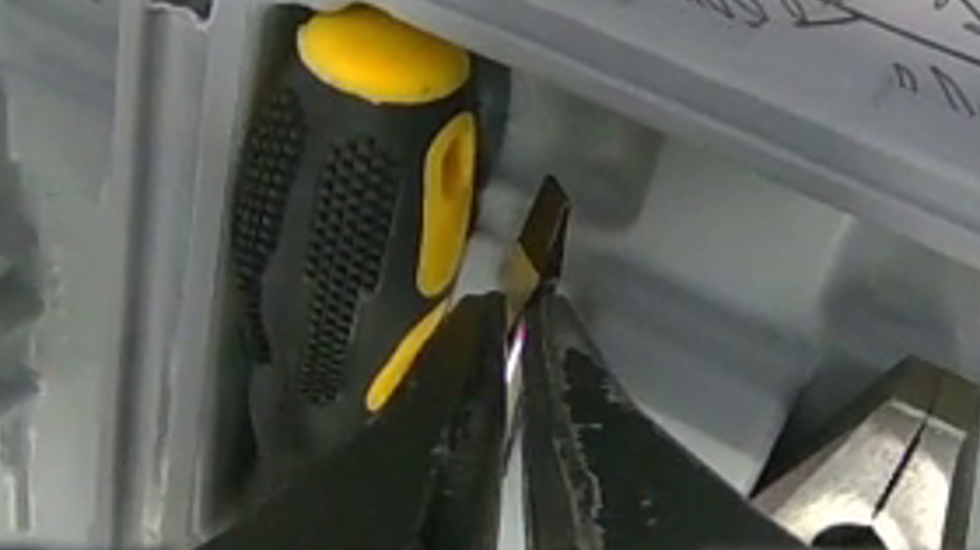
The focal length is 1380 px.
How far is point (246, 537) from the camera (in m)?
0.084
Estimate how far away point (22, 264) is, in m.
0.203
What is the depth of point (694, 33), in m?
0.140
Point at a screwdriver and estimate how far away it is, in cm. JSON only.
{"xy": [355, 176], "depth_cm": 14.0}
